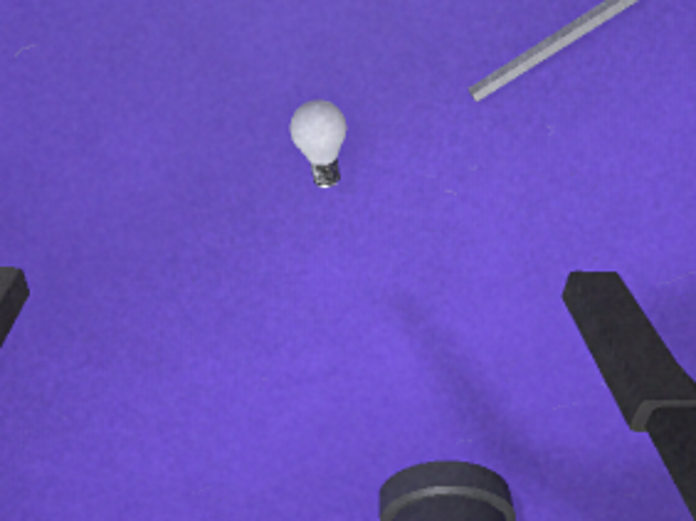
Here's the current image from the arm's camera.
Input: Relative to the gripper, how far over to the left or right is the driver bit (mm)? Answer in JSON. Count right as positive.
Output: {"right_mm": 97}
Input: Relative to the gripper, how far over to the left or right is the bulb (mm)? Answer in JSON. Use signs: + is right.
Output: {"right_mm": 8}
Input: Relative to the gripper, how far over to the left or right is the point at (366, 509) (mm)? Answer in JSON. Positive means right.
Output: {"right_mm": 47}
